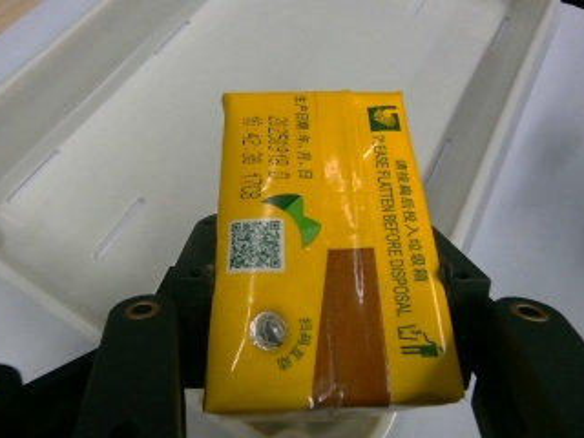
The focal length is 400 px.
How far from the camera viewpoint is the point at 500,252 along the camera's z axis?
199 mm

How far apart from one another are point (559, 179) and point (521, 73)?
64 mm

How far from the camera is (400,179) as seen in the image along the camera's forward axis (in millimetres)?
82

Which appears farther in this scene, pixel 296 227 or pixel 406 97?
pixel 406 97

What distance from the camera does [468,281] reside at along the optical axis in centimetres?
7.5

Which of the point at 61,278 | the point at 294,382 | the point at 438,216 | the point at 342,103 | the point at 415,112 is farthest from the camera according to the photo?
the point at 415,112

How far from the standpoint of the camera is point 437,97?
0.24m

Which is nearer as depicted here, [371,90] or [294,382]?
[294,382]

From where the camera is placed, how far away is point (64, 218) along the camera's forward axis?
0.19 metres

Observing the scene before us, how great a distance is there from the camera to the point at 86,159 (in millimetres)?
203

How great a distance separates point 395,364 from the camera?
0.07m

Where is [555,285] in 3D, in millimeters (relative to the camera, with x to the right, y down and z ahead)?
(126, 32, 194)

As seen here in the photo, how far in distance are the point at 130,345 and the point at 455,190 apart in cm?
17.2

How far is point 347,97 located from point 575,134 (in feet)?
0.69

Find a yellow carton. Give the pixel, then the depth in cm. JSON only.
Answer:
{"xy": [327, 256], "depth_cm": 7.4}

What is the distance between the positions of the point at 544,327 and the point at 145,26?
25.1 cm

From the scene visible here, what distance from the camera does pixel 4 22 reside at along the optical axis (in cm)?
27.4

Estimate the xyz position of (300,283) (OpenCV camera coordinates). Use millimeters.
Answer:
(1, 12, 71)
